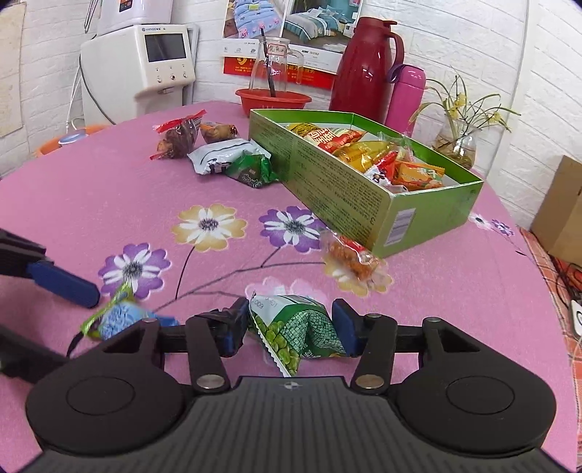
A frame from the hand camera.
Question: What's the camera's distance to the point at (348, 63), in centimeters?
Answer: 51.2

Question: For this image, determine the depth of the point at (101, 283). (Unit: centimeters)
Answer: 17.0

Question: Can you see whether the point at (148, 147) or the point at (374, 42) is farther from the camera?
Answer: point at (374, 42)

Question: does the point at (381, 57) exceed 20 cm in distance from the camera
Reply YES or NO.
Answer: YES

